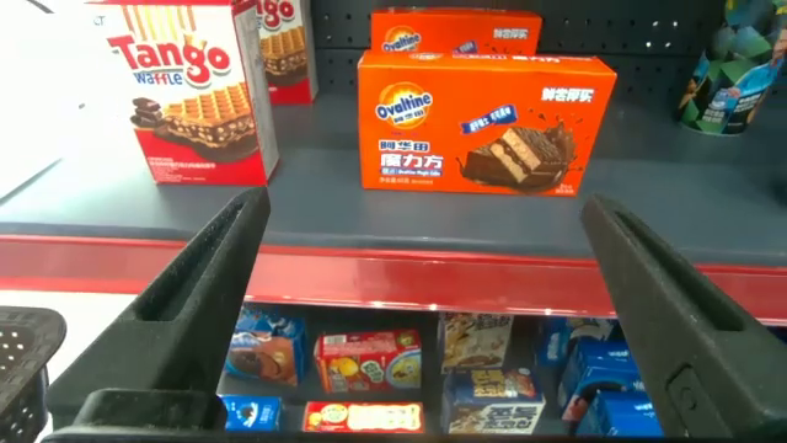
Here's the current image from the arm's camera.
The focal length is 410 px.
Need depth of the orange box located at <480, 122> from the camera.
About 0.283 m.

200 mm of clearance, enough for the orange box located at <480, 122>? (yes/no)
Yes.

